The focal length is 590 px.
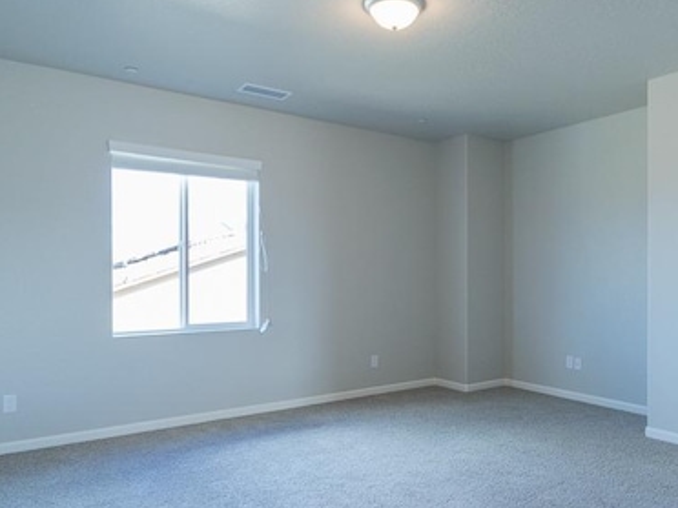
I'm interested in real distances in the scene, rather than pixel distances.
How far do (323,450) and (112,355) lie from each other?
1.75 metres

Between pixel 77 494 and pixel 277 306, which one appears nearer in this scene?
pixel 77 494

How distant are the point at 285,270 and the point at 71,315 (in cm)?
175

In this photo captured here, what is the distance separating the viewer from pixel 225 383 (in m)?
4.97

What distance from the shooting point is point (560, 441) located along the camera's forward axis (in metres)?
4.04

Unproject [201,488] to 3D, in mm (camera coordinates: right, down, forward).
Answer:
(-774, 1339, 3301)

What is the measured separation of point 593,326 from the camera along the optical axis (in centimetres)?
528

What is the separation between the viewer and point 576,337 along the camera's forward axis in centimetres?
542

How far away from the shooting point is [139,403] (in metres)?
4.58

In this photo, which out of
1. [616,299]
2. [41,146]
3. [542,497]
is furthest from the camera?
[616,299]

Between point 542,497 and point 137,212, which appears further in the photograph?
point 137,212

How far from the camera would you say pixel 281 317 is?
5291 millimetres

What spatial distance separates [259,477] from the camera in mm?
3456

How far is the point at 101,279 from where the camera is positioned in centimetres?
448

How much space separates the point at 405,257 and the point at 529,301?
4.50 ft

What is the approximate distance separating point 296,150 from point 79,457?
10.0ft

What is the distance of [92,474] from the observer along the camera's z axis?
11.8ft

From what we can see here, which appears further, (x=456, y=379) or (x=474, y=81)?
(x=456, y=379)

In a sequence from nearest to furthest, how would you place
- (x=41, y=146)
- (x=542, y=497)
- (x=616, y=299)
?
(x=542, y=497)
(x=41, y=146)
(x=616, y=299)

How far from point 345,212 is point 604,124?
2.51 metres

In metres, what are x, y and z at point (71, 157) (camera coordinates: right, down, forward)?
(-1.87, -0.66, 4.42)

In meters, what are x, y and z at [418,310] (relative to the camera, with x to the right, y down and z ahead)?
(0.85, 0.61, 6.17)

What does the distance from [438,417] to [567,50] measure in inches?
116
